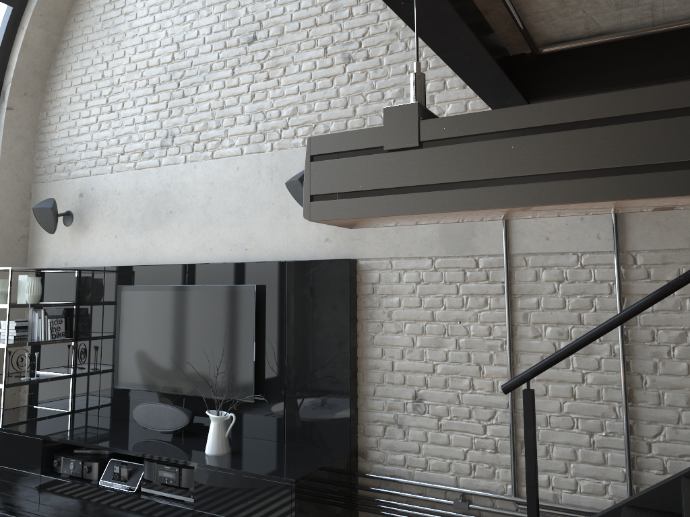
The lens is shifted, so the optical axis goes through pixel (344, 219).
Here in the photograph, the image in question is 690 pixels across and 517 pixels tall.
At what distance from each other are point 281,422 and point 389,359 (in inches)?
33.3

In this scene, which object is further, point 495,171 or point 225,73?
point 225,73

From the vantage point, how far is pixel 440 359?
3.49 m

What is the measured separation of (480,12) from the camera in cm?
204

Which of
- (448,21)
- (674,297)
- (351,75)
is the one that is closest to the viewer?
(448,21)

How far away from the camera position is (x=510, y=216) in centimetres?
76

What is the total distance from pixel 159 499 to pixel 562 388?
2.41 metres

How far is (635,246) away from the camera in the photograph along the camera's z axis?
306cm

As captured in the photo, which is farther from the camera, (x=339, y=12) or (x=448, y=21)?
(x=339, y=12)

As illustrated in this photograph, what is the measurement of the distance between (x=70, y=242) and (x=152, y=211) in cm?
99

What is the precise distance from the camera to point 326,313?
12.4 ft

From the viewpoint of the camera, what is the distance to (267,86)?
431cm

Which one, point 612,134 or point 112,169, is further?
point 112,169

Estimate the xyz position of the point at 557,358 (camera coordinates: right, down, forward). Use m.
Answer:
(0.83, 0.54, 2.32)

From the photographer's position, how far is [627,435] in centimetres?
296

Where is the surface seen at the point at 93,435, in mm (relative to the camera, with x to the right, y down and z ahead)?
(-1707, 1466, 4055)

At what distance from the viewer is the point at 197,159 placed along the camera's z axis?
4567mm

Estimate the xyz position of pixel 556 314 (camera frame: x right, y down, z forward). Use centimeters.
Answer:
(114, 51, 321)

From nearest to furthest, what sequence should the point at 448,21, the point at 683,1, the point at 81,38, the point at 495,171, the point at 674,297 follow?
the point at 495,171, the point at 448,21, the point at 683,1, the point at 674,297, the point at 81,38

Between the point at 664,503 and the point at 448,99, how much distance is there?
237 centimetres

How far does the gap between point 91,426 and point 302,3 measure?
340 centimetres

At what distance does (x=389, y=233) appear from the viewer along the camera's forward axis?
3.73 metres

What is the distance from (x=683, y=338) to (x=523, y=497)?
3.88 feet
